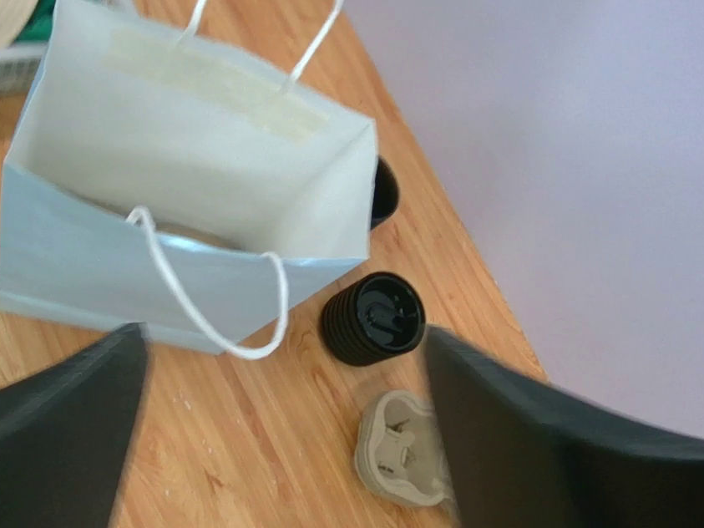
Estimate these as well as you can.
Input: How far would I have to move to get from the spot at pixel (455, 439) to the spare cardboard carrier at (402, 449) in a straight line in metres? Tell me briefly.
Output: About 0.502 m apart.
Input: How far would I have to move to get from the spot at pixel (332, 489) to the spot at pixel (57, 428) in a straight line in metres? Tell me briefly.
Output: About 0.517 m apart.
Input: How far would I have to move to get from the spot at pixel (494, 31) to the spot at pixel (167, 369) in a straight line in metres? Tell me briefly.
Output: About 0.567 m apart.
